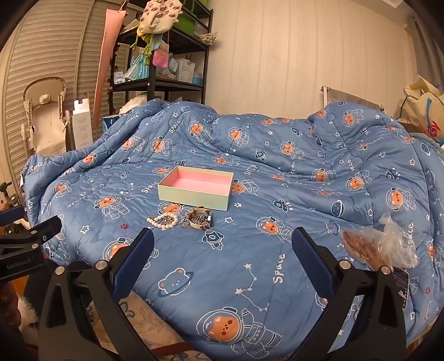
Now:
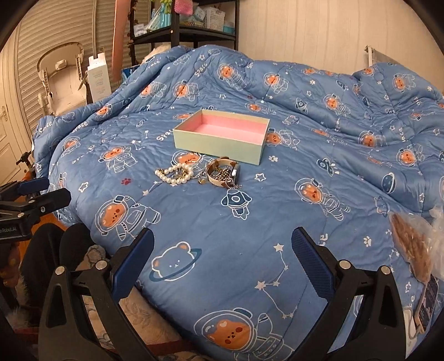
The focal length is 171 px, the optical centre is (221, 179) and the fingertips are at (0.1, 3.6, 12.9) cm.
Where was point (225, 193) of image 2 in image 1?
[204, 233]
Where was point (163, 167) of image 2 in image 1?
[153, 215]
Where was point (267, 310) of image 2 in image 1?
[247, 306]
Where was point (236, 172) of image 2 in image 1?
[210, 217]
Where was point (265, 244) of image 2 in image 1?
[238, 264]
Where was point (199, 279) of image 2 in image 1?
[195, 292]
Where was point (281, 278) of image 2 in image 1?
[253, 285]
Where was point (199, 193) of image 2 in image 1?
[184, 234]
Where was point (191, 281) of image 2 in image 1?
[189, 293]
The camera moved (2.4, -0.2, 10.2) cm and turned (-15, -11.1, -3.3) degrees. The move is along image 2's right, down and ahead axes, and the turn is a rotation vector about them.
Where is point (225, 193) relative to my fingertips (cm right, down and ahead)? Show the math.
Match in image 1: (204, 233)
Lens distortion: too large to triangulate
Depth by eye ≈ 28.3 cm
Right of the camera = (x - centre x) · depth / focal length = (225 - 221) · 28.3 / 171 = 0.7 cm
Down from the camera = (y - centre y) · depth / focal length = (193 - 179) · 28.3 / 171 = 2.3 cm
From the fingertips = (right, down, depth) - fingertips = (0.7, 2.3, 28.3) - (0.1, 3.6, 12.9) = (0.6, -1.3, 15.4) cm
Would closing now pinch that exact spot? no
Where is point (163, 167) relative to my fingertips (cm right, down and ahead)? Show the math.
Match in image 1: (153, 215)
Lens distortion: too large to triangulate
Depth by eye ≈ 33.4 cm
Right of the camera ≈ -11.8 cm
Down from the camera ≈ -2.4 cm
From the fingertips = (right, down, depth) - fingertips = (-11.8, -2.4, 33.4) - (0.1, 3.6, 12.9) = (-11.9, -6.0, 20.5) cm
Would closing now pinch that exact spot? no
